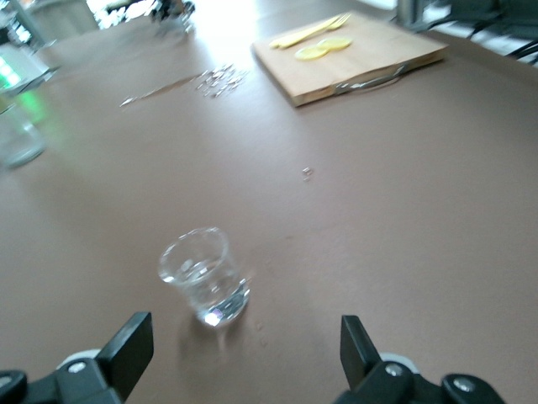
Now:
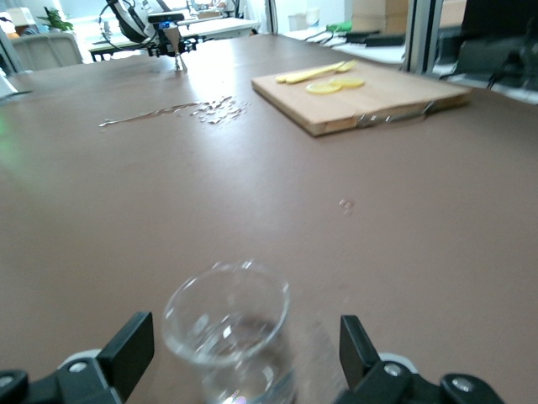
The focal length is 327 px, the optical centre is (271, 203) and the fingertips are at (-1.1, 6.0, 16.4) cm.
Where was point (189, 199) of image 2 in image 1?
[192, 174]
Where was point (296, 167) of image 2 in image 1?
[276, 139]
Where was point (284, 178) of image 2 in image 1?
[265, 150]
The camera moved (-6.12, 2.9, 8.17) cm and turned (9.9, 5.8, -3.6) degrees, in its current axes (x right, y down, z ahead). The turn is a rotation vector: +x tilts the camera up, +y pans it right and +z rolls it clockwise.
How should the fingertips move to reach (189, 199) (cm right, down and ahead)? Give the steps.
In image 1: (192, 174)
Lens distortion: small
With the camera's turn undone = (192, 174) rotated by (-9.9, -5.8, 3.6) degrees = (156, 225)
Parallax in x = 156 - 189 = -33 px
Pixels from centre = 156 - 271 = -115 px
Depth = (focal length * move right - pixels from centre * move ahead) / parallax = (327 * (-6.12) - (-115) * 8.17) / (-33) = (-2001.24 - (-939.55)) / (-33) = -1061.69 / (-33) = 32.2 cm
Right of the camera = (x - centre x) * depth / focal length = (189 - 271) * 32.2 / 327 = -8.1 cm
Down from the camera = (y - centre y) * depth / focal length = (199 - 203) * 32.2 / 327 = -0.4 cm
Offset = (right, down, depth) - fingertips = (-8.1, -0.4, 32.2) - (-1.1, 6.0, 16.4) = (-7.0, -6.4, 15.8) cm
If I closed now, would that point be between the fingertips? no
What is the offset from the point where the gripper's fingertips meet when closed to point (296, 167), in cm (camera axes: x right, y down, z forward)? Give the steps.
In image 1: (276, 139)
Lens distortion: small
With the camera's turn undone = (276, 139) rotated by (-9.9, -5.8, 3.6) degrees = (245, 196)
Parallax in x = 245 - 296 = -51 px
Pixels from centre = 245 - 271 = -26 px
Depth = (focal length * move right - pixels from centre * move ahead) / parallax = (327 * (-6.12) - (-26) * 8.17) / (-51) = (-2001.24 - (-212.42)) / (-51) = -1788.82 / (-51) = 35.1 cm
Right of the camera = (x - centre x) * depth / focal length = (296 - 271) * 35.1 / 327 = 2.7 cm
Down from the camera = (y - centre y) * depth / focal length = (167 - 203) * 35.1 / 327 = -3.9 cm
Offset = (right, down, depth) - fingertips = (2.7, -3.9, 35.1) - (-1.1, 6.0, 16.4) = (3.8, -9.9, 18.7) cm
If I closed now, would that point be between the fingertips? no
